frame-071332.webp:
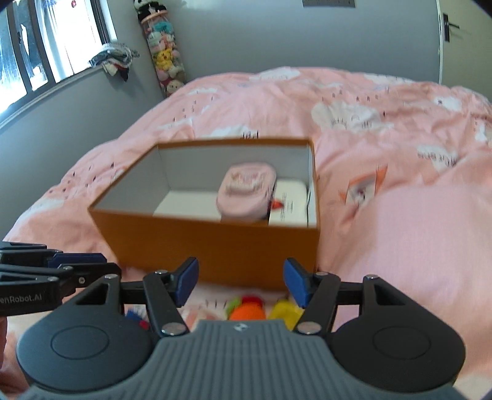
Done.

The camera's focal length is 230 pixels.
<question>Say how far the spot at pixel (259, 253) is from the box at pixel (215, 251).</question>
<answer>Roughly 1.9 inches.</answer>
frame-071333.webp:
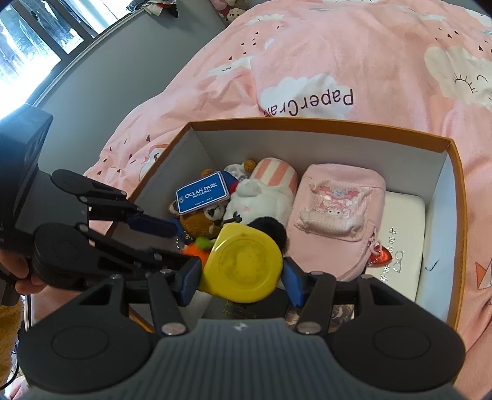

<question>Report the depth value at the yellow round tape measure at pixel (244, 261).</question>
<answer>Roughly 5.2 inches.</answer>
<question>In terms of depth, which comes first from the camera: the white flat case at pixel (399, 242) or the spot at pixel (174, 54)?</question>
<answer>The white flat case at pixel (399, 242).</answer>
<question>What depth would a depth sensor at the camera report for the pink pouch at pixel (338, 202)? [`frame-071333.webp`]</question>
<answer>Roughly 7.7 inches.</answer>
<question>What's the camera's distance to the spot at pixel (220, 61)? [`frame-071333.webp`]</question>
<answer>Roughly 22.2 inches.</answer>
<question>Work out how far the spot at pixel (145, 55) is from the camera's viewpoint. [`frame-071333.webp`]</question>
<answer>Roughly 46.8 inches.</answer>
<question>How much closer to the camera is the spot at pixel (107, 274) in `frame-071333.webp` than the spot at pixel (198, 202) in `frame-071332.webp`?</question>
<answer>12.8 inches.</answer>
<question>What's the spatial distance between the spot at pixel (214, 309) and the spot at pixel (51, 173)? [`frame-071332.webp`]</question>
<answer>Roughly 58.0 inches.</answer>
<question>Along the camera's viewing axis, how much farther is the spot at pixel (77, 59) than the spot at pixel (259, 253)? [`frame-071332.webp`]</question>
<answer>Roughly 37.2 inches.</answer>
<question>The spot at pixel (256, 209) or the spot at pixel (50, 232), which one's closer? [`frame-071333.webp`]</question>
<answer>The spot at pixel (50, 232).</answer>
